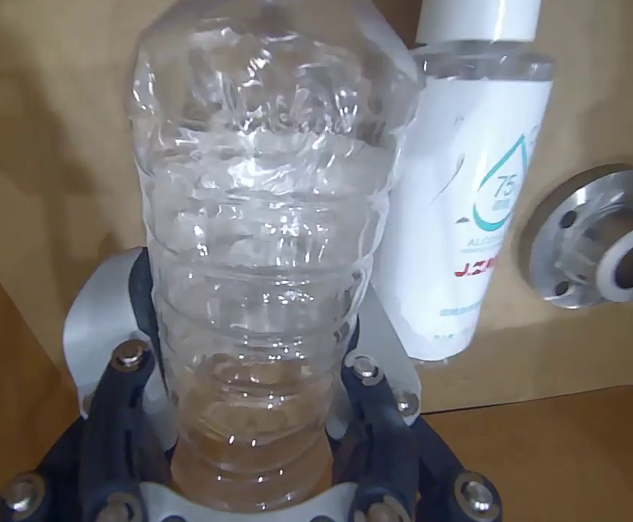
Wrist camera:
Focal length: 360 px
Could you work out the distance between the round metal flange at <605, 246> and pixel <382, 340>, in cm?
around 9.4 centimetres
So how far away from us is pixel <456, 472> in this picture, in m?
around 0.077 metres
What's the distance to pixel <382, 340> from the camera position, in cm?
around 10.4 centimetres
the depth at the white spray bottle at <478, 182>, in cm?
around 11.2 centimetres
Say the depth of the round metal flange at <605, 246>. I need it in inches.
around 5.5 inches
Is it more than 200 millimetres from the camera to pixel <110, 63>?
nope
